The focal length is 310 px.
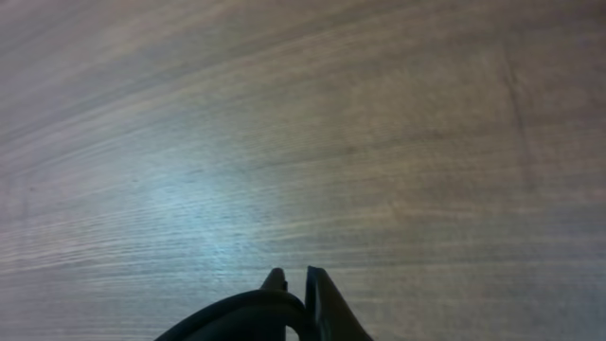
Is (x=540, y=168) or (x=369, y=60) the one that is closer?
(x=540, y=168)

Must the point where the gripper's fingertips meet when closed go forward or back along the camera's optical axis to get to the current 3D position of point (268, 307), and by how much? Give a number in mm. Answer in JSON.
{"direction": "back", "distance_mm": 28}

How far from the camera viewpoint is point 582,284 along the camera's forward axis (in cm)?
14.6

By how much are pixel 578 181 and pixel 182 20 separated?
1.060 feet

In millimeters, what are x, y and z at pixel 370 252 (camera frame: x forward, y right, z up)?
(184, 42, -49)

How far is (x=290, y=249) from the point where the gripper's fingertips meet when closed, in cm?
10.9

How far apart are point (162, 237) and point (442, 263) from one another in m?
0.201

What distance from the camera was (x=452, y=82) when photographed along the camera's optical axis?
0.617ft

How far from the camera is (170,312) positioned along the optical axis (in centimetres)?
22.4

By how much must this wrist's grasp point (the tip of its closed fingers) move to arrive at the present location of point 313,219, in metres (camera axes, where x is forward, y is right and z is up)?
(0.106, 0.009, 0.003)

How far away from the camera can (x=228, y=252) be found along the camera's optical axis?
21.8 centimetres

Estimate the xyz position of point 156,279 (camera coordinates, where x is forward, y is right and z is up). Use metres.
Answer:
(0.235, -0.110, -0.085)

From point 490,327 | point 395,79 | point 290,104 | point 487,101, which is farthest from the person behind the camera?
point 290,104

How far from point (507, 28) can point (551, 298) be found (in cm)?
15.2

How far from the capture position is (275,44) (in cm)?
24.3

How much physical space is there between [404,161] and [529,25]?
0.108 meters

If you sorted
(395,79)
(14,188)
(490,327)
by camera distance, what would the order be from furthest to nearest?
1. (14,188)
2. (395,79)
3. (490,327)

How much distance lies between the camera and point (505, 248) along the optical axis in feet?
0.524

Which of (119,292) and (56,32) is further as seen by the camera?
(56,32)

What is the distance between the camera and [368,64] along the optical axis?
0.211m

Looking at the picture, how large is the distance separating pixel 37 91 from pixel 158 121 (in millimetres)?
203

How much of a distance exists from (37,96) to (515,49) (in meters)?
0.463

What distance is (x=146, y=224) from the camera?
0.822ft

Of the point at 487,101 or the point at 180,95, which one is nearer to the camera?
the point at 487,101

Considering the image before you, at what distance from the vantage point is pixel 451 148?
180 mm

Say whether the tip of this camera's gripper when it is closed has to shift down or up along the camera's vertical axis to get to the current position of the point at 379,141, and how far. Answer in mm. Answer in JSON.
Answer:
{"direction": "up", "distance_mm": 53}

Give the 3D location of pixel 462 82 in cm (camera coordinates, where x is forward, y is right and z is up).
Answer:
(18.6, 9.9, 5.3)
